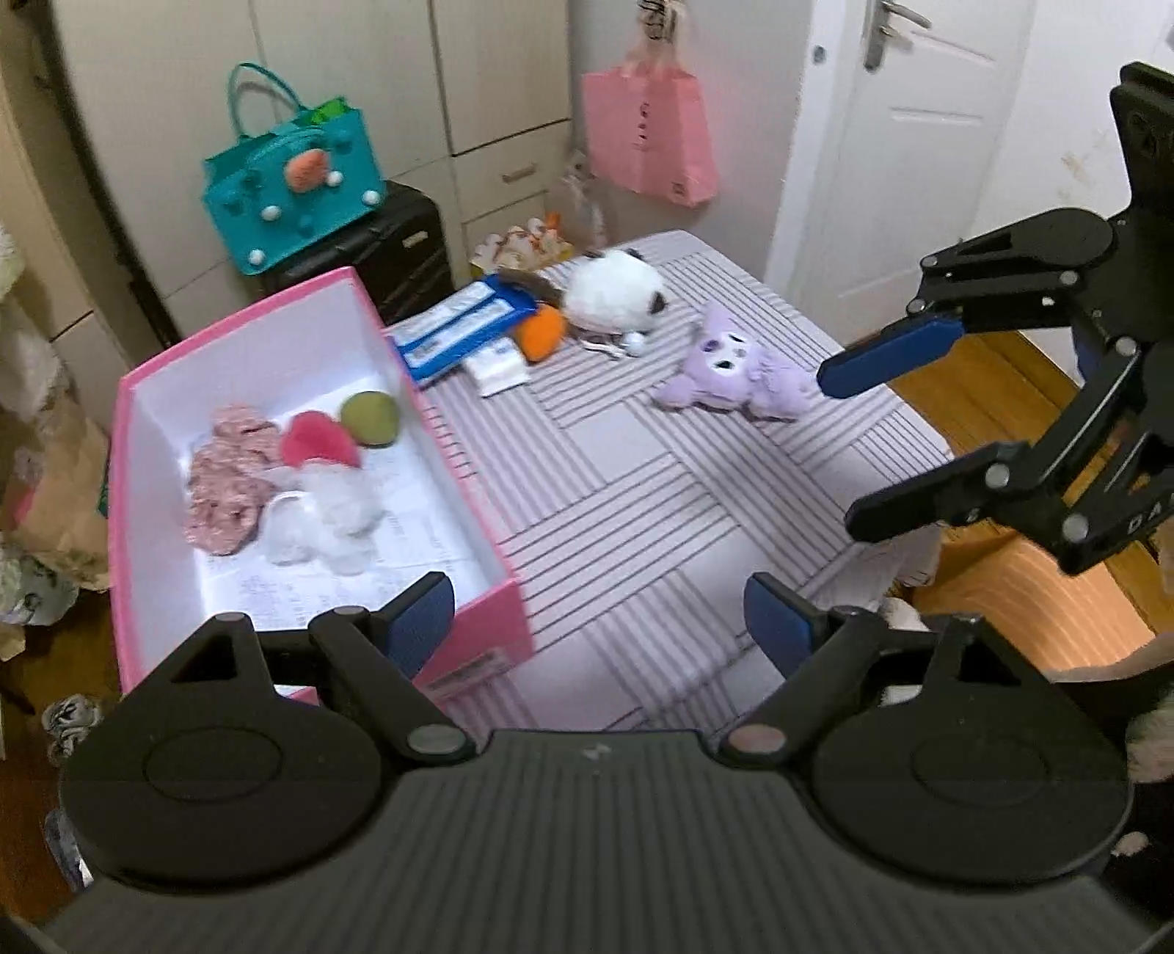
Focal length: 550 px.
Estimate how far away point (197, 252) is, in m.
0.784
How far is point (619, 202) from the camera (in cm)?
120.0
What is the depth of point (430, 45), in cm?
83.2
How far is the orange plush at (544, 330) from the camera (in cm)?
43.8
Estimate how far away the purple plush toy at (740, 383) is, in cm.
41.5
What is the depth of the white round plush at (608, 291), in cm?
43.5
